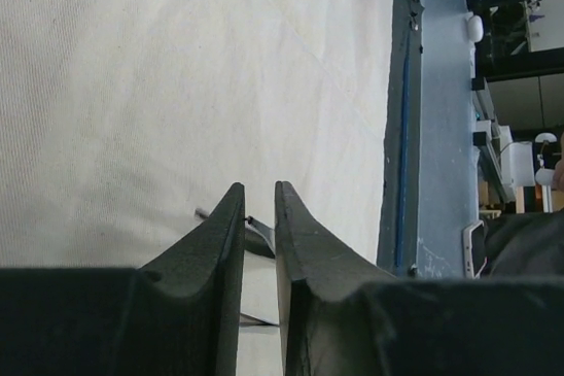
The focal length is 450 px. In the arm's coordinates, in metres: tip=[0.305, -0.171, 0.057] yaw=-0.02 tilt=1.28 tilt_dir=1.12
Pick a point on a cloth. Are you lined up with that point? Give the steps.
Cloth: at (103, 49)
Spot straight below the gripper: (167, 196)
Offset right in the image ≈ -0.035 m
Offset up in the image ≈ 0.049 m
Image right, in the arm's axes = (cos(yaw), sin(yaw)) = (cos(-0.02), sin(-0.02)) = (1.000, -0.020)
Image up, in the arm's axes = (-sin(yaw), cos(yaw)) = (0.020, 1.000)
Move = offset right × image right + offset up × image up = -0.035 × (1.000, -0.020) + 0.049 × (0.020, 1.000) = (-0.034, 0.050) m
Target = tip + move = (0.305, -0.171) + (-0.034, 0.050) = (0.271, -0.121) m
Distance to move = √((-0.034)² + 0.050²) = 0.060 m
Lined up (within 0.02 m)? 0.060 ≥ 0.02, so no
